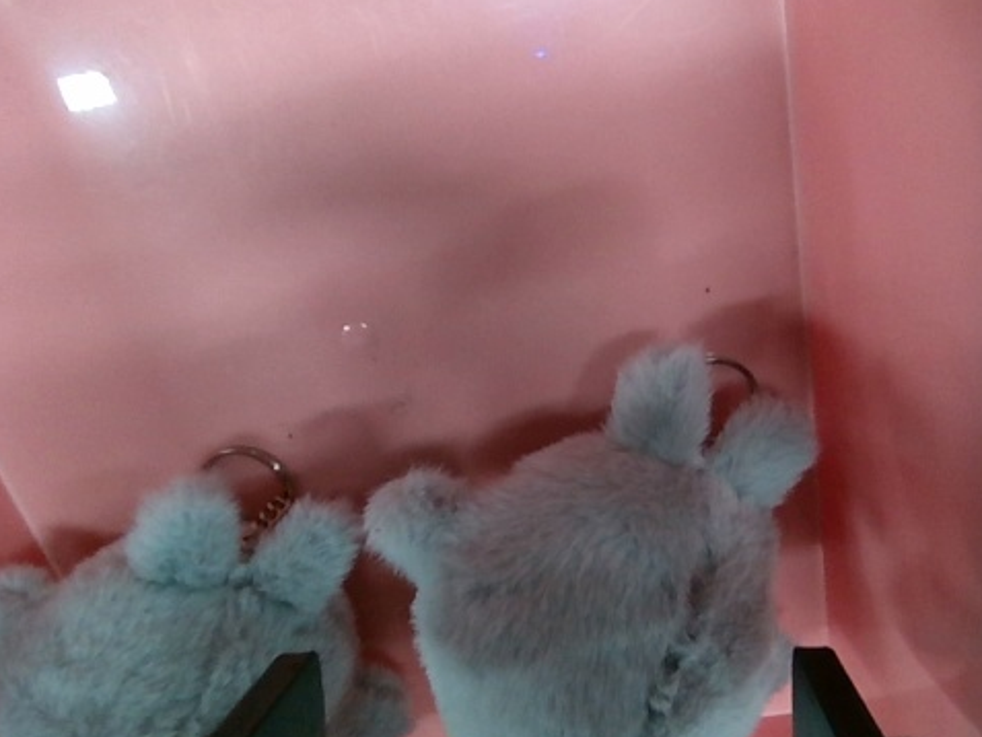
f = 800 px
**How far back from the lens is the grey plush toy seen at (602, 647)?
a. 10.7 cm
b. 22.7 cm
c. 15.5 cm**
c. 15.5 cm

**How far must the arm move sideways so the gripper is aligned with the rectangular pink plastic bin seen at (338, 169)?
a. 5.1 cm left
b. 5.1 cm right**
a. 5.1 cm left

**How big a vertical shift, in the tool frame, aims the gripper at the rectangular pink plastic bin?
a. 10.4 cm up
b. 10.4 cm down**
a. 10.4 cm up

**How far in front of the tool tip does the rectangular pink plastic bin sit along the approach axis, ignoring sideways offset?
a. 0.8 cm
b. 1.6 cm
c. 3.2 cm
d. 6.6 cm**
c. 3.2 cm

